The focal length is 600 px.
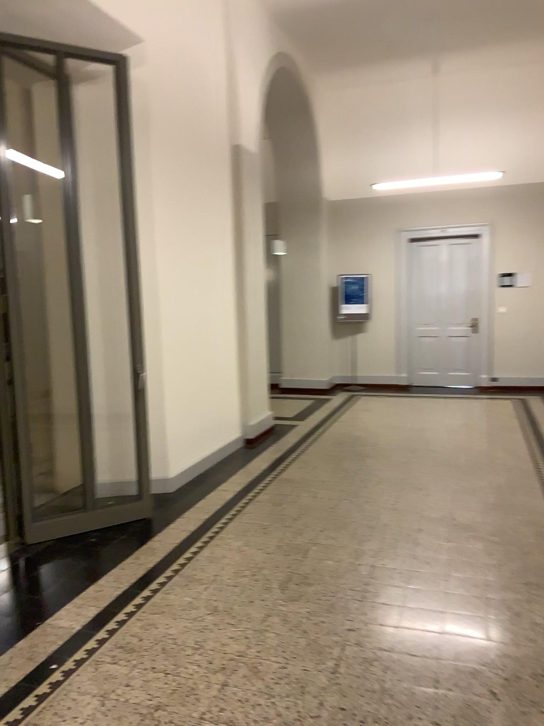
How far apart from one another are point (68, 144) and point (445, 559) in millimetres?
3379

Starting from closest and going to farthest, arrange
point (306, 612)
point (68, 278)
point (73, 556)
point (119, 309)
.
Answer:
point (306, 612) → point (73, 556) → point (68, 278) → point (119, 309)

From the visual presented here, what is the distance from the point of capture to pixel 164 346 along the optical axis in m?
4.72

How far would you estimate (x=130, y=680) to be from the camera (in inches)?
94.8

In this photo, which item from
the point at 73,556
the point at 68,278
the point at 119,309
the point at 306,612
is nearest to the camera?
the point at 306,612

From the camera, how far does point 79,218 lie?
14.9 feet

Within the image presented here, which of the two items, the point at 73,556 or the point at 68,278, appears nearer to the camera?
the point at 73,556

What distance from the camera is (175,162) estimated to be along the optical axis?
15.8 feet

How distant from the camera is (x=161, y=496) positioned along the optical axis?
460 cm

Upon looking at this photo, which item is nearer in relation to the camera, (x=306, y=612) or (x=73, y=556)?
(x=306, y=612)

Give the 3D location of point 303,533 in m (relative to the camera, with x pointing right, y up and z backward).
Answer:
(0.21, -1.14, -3.86)

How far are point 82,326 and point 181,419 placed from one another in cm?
122

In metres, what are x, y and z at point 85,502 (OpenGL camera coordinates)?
(-1.31, -1.04, -4.26)

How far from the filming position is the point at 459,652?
2.55m

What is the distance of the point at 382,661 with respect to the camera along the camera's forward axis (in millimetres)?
2492

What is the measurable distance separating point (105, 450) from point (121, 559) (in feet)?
4.20

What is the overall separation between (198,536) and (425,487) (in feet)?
5.93

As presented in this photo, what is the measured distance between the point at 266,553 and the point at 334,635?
0.95m

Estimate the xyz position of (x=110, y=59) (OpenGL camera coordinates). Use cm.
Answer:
(-106, 195, -398)

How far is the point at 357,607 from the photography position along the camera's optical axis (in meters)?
2.93

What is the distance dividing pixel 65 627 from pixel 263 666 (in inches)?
38.6

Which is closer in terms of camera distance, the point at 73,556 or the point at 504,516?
the point at 73,556

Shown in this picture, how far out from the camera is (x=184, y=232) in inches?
195
